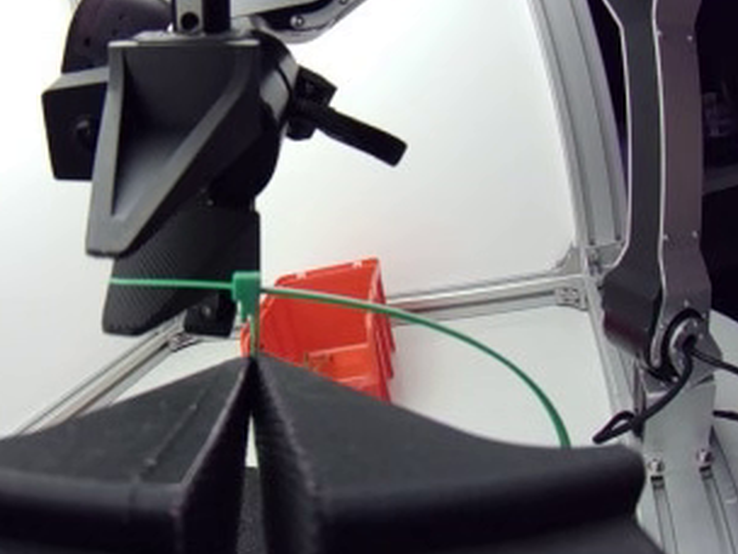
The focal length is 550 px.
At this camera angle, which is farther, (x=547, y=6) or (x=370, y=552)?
(x=547, y=6)

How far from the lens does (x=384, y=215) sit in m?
0.826

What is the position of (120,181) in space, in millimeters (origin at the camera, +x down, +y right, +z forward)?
(-25, -66, 135)

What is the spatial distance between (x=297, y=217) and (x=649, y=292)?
60.9cm

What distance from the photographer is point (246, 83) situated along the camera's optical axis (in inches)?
6.10

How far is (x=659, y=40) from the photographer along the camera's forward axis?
0.993ft

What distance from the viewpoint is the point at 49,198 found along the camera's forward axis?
73.0 centimetres

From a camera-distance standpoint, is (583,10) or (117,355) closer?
(583,10)

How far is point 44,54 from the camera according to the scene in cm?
72.7

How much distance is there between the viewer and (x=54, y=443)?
47 millimetres

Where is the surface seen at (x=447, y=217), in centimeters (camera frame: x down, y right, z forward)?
(-8.5, 11.7, 80.4)

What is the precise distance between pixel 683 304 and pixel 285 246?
65.6 cm

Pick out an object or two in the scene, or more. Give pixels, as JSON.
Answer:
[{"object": "tie", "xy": [472, 338]}]

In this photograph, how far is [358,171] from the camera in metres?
0.810

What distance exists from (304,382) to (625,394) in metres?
0.491

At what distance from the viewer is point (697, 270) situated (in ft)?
1.104

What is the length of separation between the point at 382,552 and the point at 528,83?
75.9 centimetres

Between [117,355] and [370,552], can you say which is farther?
[117,355]
